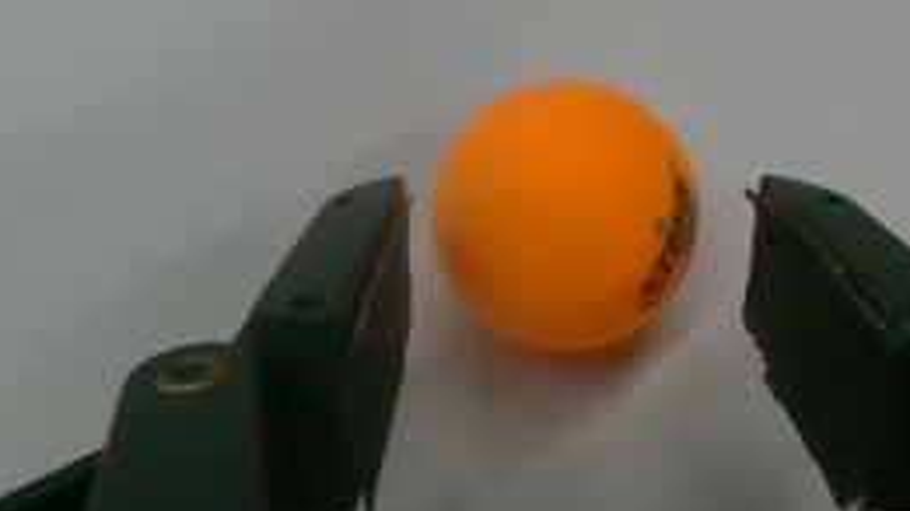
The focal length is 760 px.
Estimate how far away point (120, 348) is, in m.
0.120
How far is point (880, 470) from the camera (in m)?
0.072
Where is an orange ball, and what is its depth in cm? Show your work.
Location: (565, 190)
Edges: (432, 215), (698, 215)
Size in pixels = 698 - 432 = 266 px
Actual size ≈ 3.4 cm
Distance = focal length * actual size / size in pixels = 760 * 3.4 / 266 = 9.7 cm
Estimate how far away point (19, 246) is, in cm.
12.6
